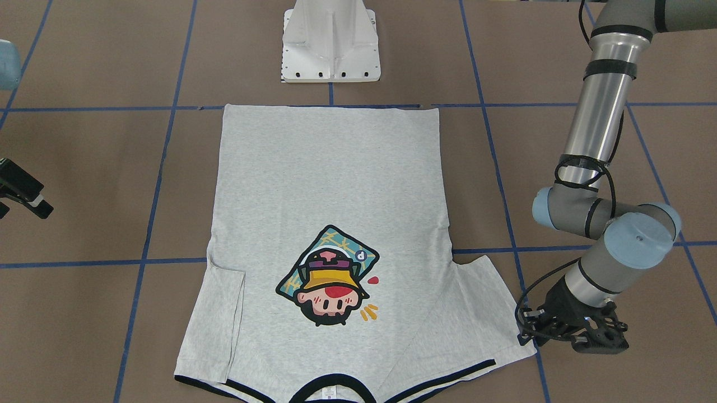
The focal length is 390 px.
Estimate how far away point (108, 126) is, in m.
0.95
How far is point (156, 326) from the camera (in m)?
0.76
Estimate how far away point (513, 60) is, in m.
1.10
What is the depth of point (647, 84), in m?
1.08
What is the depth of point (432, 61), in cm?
108.3
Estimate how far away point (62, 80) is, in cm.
99.7
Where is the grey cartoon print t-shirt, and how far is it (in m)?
(331, 273), 0.813 m
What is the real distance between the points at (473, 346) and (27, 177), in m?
0.79
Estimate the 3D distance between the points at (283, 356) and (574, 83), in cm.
102.4
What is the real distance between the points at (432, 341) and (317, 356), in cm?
22.7
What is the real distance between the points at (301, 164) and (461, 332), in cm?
51.2
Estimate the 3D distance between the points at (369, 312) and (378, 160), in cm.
36.1
